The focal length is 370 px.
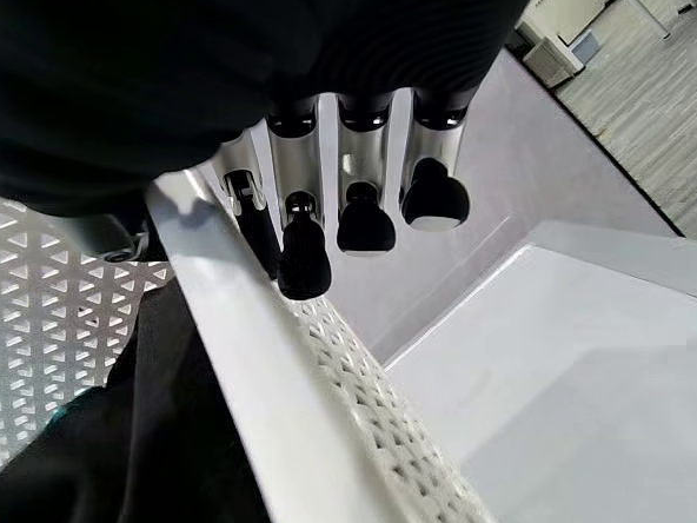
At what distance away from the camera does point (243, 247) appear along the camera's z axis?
0.258 feet

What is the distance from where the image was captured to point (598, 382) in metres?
0.244

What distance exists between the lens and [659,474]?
18.0cm

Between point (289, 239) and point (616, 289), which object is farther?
point (616, 289)

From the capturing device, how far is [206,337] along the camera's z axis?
0.067 metres

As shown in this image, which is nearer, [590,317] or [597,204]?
[590,317]

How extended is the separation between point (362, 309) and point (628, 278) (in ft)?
0.980

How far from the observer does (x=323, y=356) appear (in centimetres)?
12.2

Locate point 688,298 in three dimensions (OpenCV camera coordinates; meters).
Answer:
(0.216, 0.024, 0.247)

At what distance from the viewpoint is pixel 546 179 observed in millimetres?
482

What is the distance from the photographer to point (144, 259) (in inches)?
3.85

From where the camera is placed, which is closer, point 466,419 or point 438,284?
point 466,419

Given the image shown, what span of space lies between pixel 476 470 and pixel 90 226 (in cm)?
28.0

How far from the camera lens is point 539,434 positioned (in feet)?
0.800

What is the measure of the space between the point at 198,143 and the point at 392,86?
3.7 cm

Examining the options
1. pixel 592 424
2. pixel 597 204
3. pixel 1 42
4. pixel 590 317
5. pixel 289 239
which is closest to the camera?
pixel 1 42

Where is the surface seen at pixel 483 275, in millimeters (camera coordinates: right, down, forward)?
(167, 18, 474)

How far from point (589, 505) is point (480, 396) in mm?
119

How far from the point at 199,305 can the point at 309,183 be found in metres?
0.064

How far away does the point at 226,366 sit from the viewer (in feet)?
0.205

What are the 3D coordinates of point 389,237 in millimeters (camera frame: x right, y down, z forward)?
(13, -7, 118)

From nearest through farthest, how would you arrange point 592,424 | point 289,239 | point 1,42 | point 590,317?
1. point 1,42
2. point 289,239
3. point 592,424
4. point 590,317

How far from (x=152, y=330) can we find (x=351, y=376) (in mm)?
88
